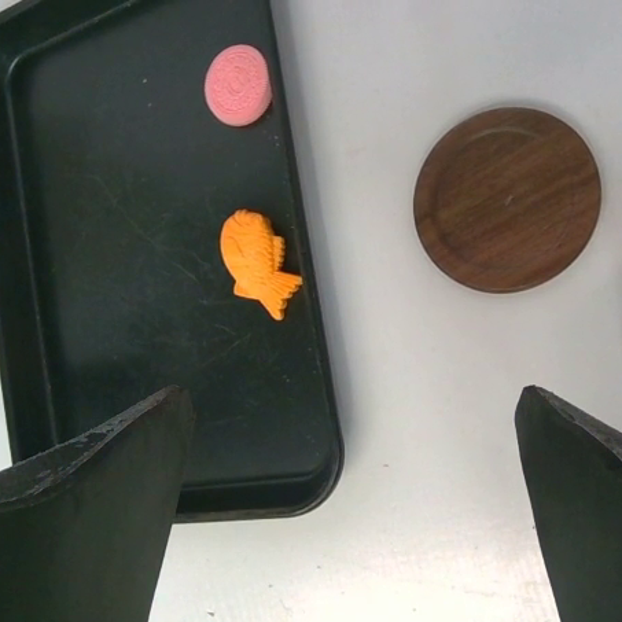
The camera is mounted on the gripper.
[request] Is nudging the pink cookie to the left in the camera frame the way to close the gap between it and the gripper?
A) no B) yes
[reply] A)
[request] If grasping right here misses the orange fish pastry, was the gripper too far to the left or right in the camera view?
A) right B) left
[reply] A)
[request] Measuring x from the photo's centre, increasing to the right, is the black tray @ <103, 343>'s horizontal error positive or negative?
A) negative B) positive
[reply] A)
